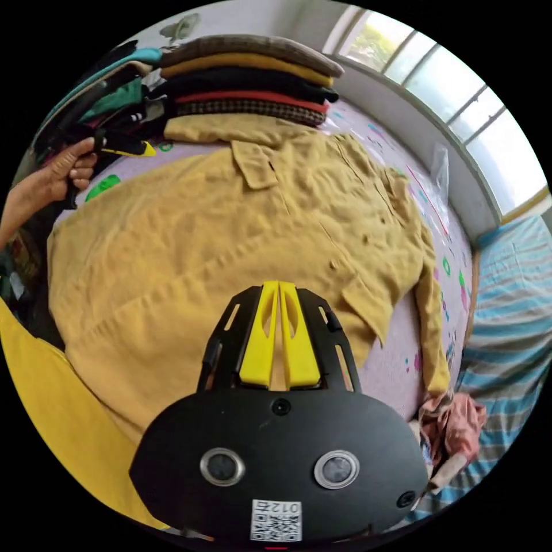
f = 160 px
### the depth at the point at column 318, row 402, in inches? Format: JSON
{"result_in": 1.8}

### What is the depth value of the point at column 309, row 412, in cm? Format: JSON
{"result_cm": 4.2}

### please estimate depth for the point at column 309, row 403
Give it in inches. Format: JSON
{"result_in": 1.7}

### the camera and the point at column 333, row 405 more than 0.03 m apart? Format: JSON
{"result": true}

